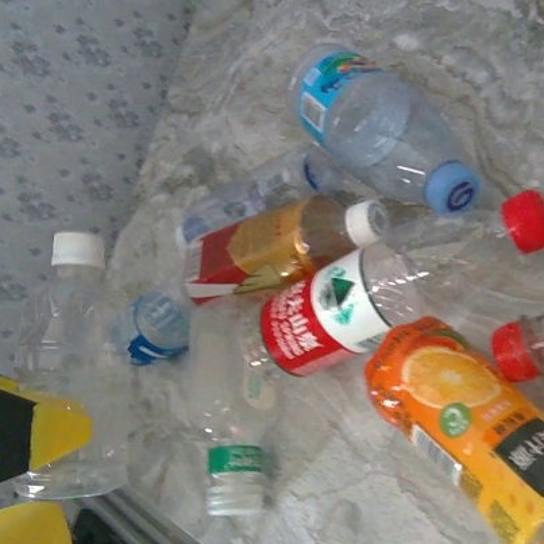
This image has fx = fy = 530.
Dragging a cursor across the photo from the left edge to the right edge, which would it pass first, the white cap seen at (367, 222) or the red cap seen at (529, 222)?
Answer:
The white cap.
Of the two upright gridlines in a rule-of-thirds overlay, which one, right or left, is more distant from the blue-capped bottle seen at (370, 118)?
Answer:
Left.
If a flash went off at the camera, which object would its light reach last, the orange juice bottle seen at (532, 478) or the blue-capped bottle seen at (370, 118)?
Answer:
The blue-capped bottle.
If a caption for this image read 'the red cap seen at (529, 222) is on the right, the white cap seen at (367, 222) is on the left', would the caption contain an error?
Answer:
No.
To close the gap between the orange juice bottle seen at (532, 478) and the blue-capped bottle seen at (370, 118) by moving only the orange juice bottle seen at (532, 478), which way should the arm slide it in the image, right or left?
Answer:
Left.
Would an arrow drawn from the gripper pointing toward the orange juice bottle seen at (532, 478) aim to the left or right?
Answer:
Right.
